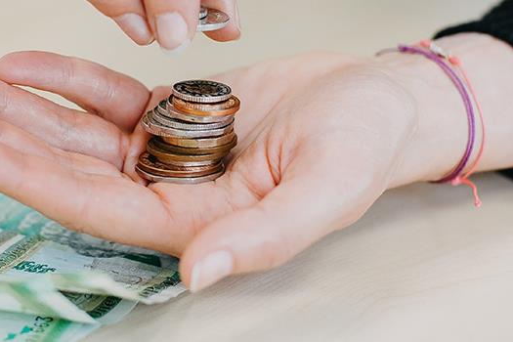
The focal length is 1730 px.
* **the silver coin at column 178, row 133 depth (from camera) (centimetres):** 47.2
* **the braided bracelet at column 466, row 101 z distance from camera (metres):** 0.523
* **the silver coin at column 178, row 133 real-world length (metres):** 0.025
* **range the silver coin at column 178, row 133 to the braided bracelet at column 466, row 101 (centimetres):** 10.2
